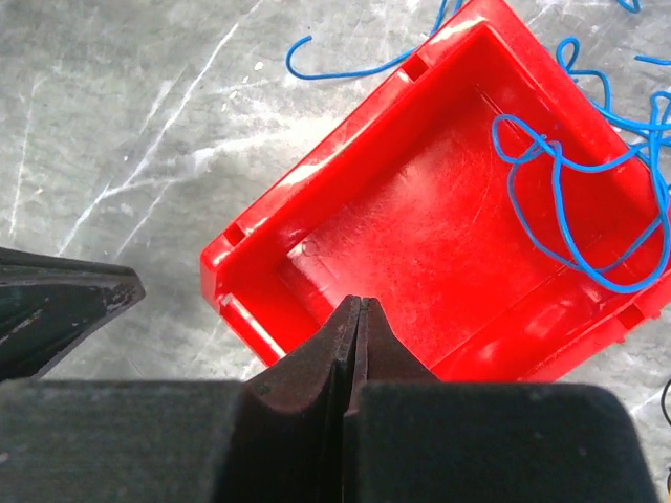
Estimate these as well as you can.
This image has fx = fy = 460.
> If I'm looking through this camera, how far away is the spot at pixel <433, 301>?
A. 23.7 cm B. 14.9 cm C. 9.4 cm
A. 23.7 cm
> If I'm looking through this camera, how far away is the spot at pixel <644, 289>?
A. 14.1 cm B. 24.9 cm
A. 14.1 cm
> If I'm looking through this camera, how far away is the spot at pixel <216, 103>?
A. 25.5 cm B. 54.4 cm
A. 25.5 cm
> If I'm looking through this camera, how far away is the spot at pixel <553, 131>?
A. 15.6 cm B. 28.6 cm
A. 15.6 cm
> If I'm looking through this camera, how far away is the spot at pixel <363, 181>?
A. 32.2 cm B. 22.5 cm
B. 22.5 cm
